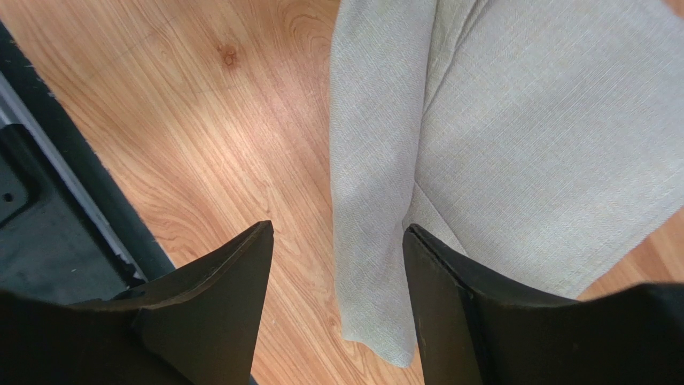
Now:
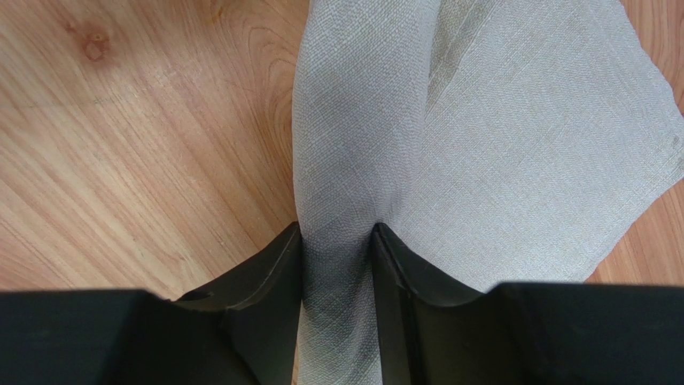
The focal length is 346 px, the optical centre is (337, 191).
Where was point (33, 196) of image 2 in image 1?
[196, 141]
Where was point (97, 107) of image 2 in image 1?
[228, 90]
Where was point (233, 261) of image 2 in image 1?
[298, 190]
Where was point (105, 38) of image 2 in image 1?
[234, 52]
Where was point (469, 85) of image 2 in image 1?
[478, 62]
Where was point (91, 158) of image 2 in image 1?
[224, 119]
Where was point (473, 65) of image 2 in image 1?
[480, 46]
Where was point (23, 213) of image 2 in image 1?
[191, 150]
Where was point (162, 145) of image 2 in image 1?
[260, 112]
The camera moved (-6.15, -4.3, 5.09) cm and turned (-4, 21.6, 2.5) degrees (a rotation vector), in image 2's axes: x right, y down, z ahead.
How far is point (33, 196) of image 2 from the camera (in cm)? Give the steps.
In image 1: (196, 141)
Lens distortion: small
Corrected for the turn = (196, 141) rotated by (4, -21.6, -2.5) degrees = (-2, 109)
Shift in y = 109 - 196 = -87 px
Pixels from centre = 109 - 191 = -82 px
Depth = (focal length * move down - pixels from centre * move ahead) / shift = (346 * (-4.3) - (-82) * 5.09) / (-87) = (-1487.8 - (-417.38)) / (-87) = -1070.42 / (-87) = 12.3 cm
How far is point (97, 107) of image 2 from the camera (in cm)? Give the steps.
In image 1: (228, 90)
Lens distortion: small
Corrected for the turn = (228, 90) rotated by (4, -21.6, -2.5) degrees = (43, 45)
Shift in y = 45 - 107 = -62 px
Pixels from centre = 45 - 191 = -146 px
Depth = (focal length * move down - pixels from centre * move ahead) / shift = (346 * (-4.3) - (-146) * 5.09) / (-62) = (-1487.8 - (-743.14)) / (-62) = -744.66 / (-62) = 12.0 cm
